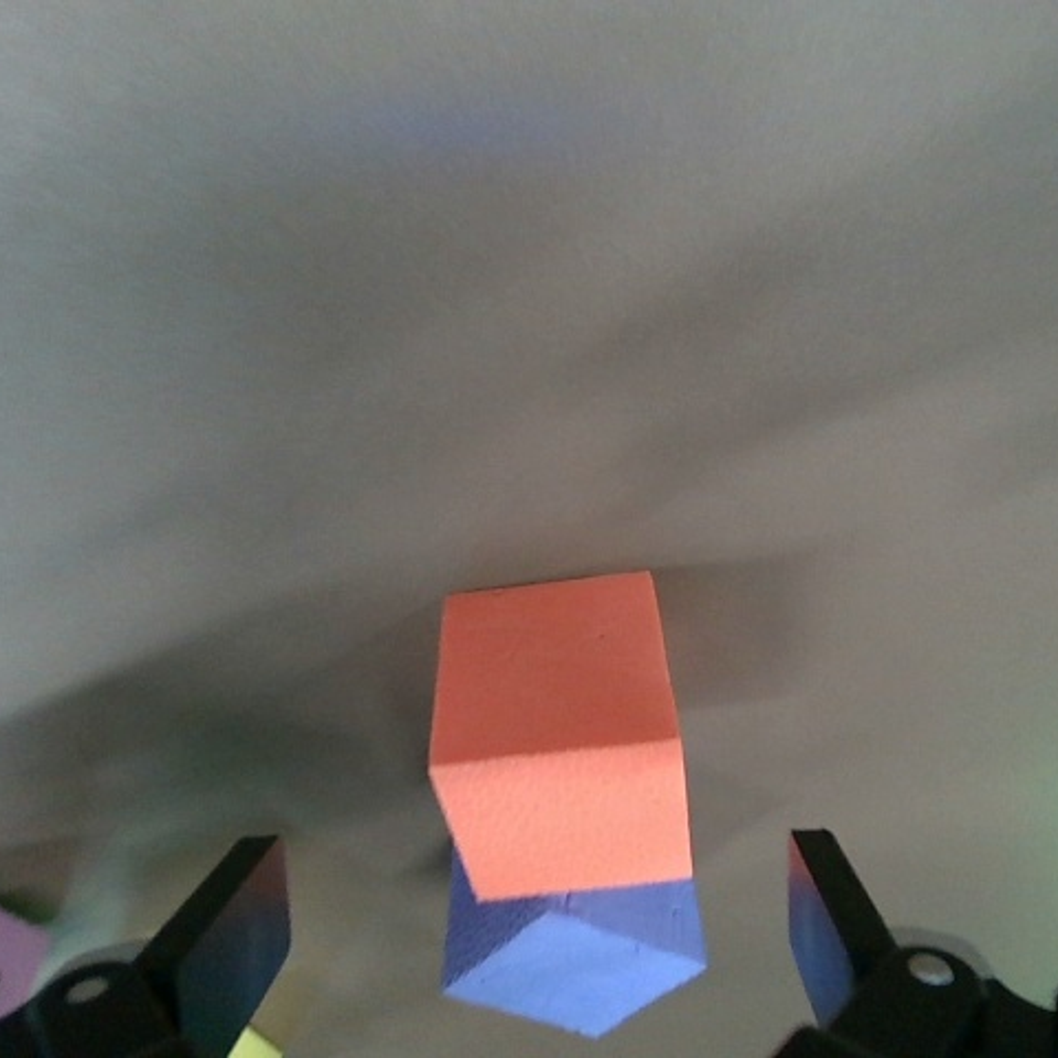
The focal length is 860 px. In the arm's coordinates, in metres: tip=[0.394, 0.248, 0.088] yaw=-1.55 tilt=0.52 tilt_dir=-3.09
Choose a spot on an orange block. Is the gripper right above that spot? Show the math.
Orange block: pixel (556, 737)
Spot straight below the gripper: (548, 550)
Offset right in the image: about 0.003 m
Offset up in the image: about -0.011 m
Image right, in the arm's axes = (cos(yaw), sin(yaw)) = (cos(-1.55), sin(-1.55)) = (0.021, -1.000)
Image up, in the arm's axes = (-sin(yaw), cos(yaw)) = (1.000, 0.021)
Move = offset right * image right + offset up * image up = 0.003 * (0.021, -1.000) + (-0.011) * (1.000, 0.021) = (-0.011, -0.003) m
New position = tip + move = (0.394, 0.248) + (-0.011, -0.003) = (0.383, 0.245) m
Length of the move = sqrt((-0.011)^2 + (-0.003)^2) = 0.011 m
Lined up (within 0.02 m)? 0.011 < 0.02, so yes
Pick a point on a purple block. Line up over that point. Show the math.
Purple block: pixel (571, 959)
Spot straight below the gripper: (548, 550)
Offset right in the image: about 0.004 m
Offset up in the image: about -0.111 m
Image right, in the arm's axes = (cos(yaw), sin(yaw)) = (cos(-1.55), sin(-1.55)) = (0.021, -1.000)
Image up, in the arm's axes = (-sin(yaw), cos(yaw)) = (1.000, 0.021)
Move = offset right * image right + offset up * image up = 0.004 * (0.021, -1.000) + (-0.111) * (1.000, 0.021) = (-0.111, -0.006) m
New position = tip + move = (0.394, 0.248) + (-0.111, -0.006) = (0.283, 0.242) m
Length of the move = sqrt((-0.111)^2 + (-0.006)^2) = 0.111 m
Already lined up (within 0.02 m)? 0.111 >= 0.02, so no
